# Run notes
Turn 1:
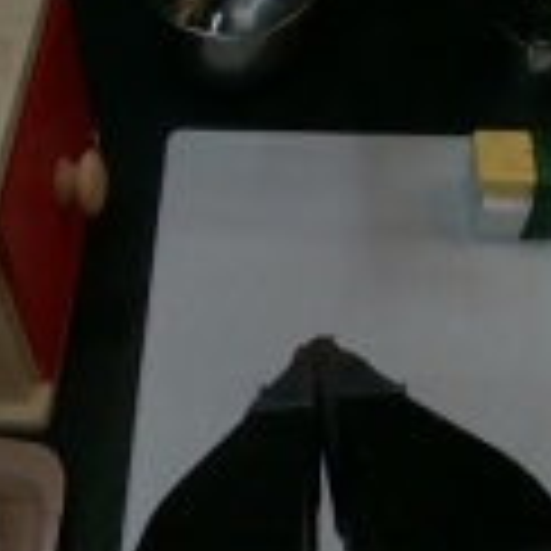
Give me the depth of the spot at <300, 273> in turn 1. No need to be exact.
Roughly 14 inches
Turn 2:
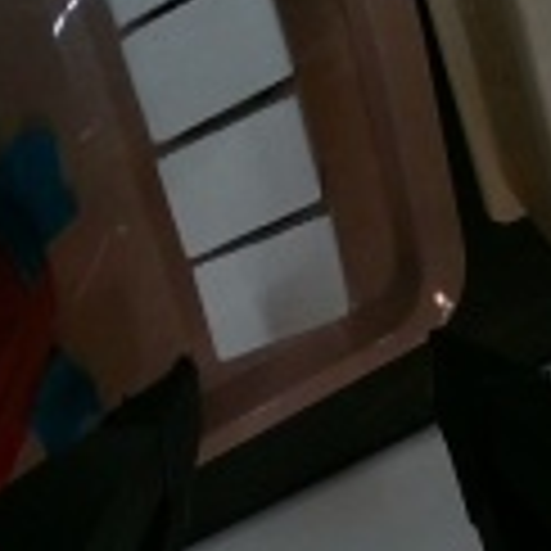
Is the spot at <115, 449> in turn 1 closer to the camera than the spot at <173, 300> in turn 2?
No
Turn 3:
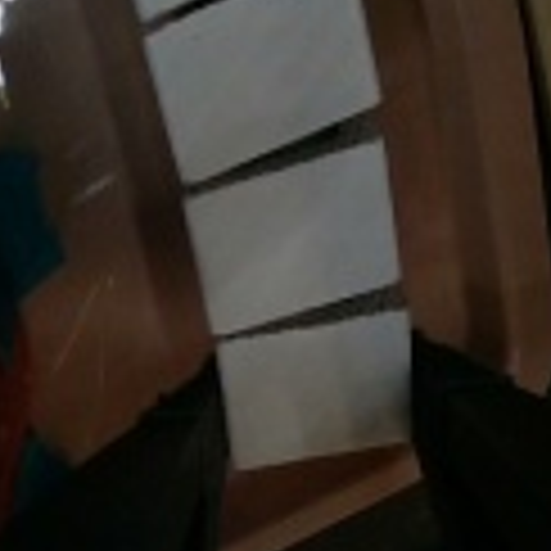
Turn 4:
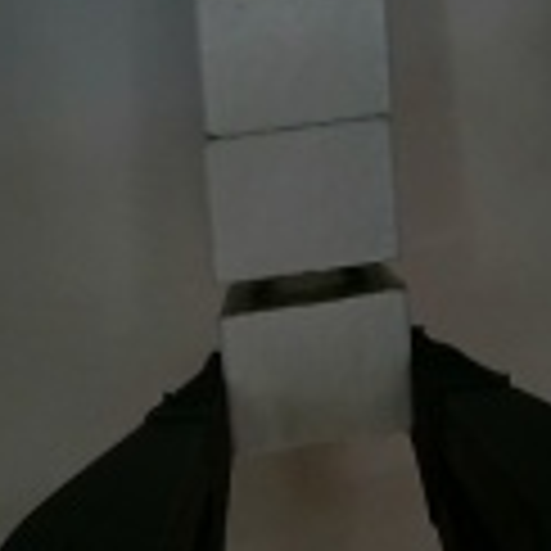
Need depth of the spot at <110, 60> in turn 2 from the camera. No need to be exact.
Roughly 8 inches
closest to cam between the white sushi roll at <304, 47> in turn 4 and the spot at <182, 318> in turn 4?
The white sushi roll at <304, 47> in turn 4
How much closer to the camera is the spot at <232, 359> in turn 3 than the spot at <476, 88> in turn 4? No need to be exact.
2 inches
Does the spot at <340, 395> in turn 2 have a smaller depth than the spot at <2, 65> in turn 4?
No
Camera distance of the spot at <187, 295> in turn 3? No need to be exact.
Roughly 7 inches
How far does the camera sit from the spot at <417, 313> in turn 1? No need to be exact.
Roughly 14 inches
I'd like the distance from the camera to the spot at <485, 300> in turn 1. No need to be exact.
Roughly 14 inches
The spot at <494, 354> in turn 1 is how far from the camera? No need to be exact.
Roughly 13 inches
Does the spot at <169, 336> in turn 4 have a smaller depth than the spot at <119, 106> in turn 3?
No
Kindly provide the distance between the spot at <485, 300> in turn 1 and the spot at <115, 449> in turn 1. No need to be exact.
Roughly 7 inches
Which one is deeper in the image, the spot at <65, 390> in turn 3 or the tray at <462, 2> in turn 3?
The spot at <65, 390> in turn 3
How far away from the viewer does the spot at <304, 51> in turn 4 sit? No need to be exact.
Roughly 5 inches
